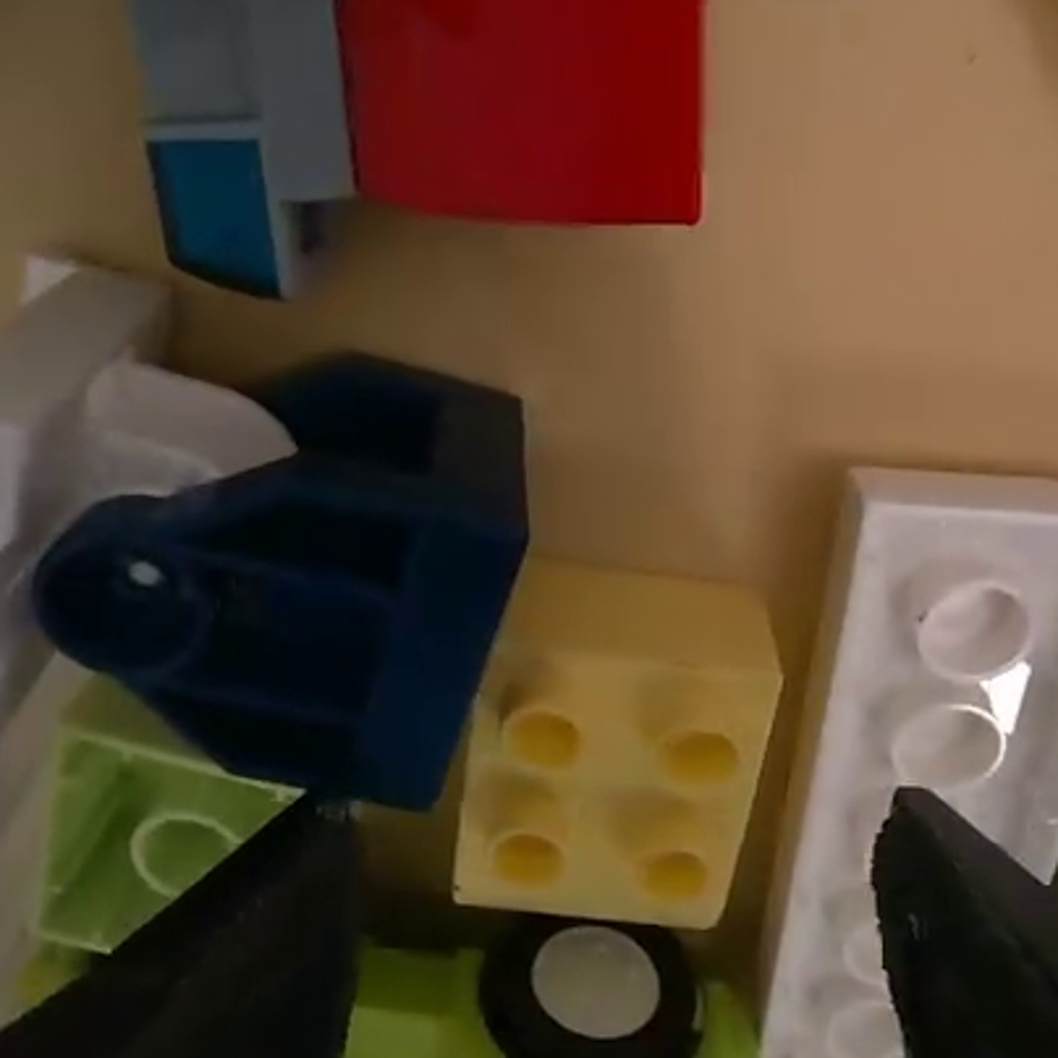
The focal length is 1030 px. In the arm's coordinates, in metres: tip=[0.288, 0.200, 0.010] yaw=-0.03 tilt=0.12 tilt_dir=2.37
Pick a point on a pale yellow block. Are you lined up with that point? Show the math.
Pale yellow block: at (616, 742)
Spot straight below the gripper: (630, 736)
Gap right in the picture ≈ -0.002 m
Gap up in the picture ≈ -0.001 m
Picture right, in the arm's axes = (cos(yaw), sin(yaw)) = (cos(-0.03), sin(-0.03)) = (1.000, -0.030)
Picture up, in the arm's axes = (-sin(yaw), cos(yaw)) = (0.030, 1.000)
Move = gap right × picture right + gap up × picture up = -0.002 × (1.000, -0.030) + (-0.001) × (0.030, 1.000) = (-0.002, -0.001) m
New position = tip + move = (0.288, 0.200) + (-0.002, -0.001) = (0.286, 0.199) m
Length of the move = √((-0.002)² + (-0.001)²) = 0.002 m
Lined up (within 0.02 m)? 0.002 < 0.02, so yes
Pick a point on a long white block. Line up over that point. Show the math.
Long white block: at (944, 742)
Spot straight below the gripper: (630, 736)
Gap right in the picture ≈ 0.036 m
Gap up in the picture ≈ -0.009 m
Picture right, in the arm's axes = (cos(yaw), sin(yaw)) = (cos(-0.03), sin(-0.03)) = (1.000, -0.030)
Picture up, in the arm's axes = (-sin(yaw), cos(yaw)) = (0.030, 1.000)
Move = gap right × picture right + gap up × picture up = 0.036 × (1.000, -0.030) + (-0.009) × (0.030, 1.000) = (0.036, -0.010) m
New position = tip + move = (0.288, 0.200) + (0.036, -0.010) = (0.324, 0.190) m
Length of the move = √(0.036² + (-0.010)²) = 0.037 m
Lined up before the move (within 0.02 m)? 0.037 ≥ 0.02, so no
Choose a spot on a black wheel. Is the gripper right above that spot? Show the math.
Black wheel: at (590, 1001)
Spot straight below the gripper: (630, 736)
Gap right in the picture ≈ -0.006 m
Gap up in the picture ≈ -0.044 m
Picture right, in the arm's axes = (cos(yaw), sin(yaw)) = (cos(-0.03), sin(-0.03)) = (1.000, -0.030)
Picture up, in the arm's axes = (-sin(yaw), cos(yaw)) = (0.030, 1.000)
Move = gap right × picture right + gap up × picture up = -0.006 × (1.000, -0.030) + (-0.044) × (0.030, 1.000) = (-0.007, -0.044) m
New position = tip + move = (0.288, 0.200) + (-0.007, -0.044) = (0.281, 0.156) m
Length of the move = √((-0.007)² + (-0.044)²) = 0.045 m
Lined up (within 0.02 m)? 0.045 ≥ 0.02, so no
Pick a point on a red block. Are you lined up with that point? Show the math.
Red block: at (525, 35)
Spot straight below the gripper: (630, 736)
Gap right in the picture ≈ -0.007 m
Gap up in the picture ≈ 0.070 m
Picture right, in the arm's axes = (cos(yaw), sin(yaw)) = (cos(-0.03), sin(-0.03)) = (1.000, -0.030)
Picture up, in the arm's axes = (-sin(yaw), cos(yaw)) = (0.030, 1.000)
Move = gap right × picture right + gap up × picture up = -0.007 × (1.000, -0.030) + 0.070 × (0.030, 1.000) = (-0.005, 0.070) m
New position = tip + move = (0.288, 0.200) + (-0.005, 0.070) = (0.283, 0.270) m
Length of the move = √((-0.005)² + 0.070²) = 0.070 m
Lined up (within 0.02 m)? 0.070 ≥ 0.02, so no
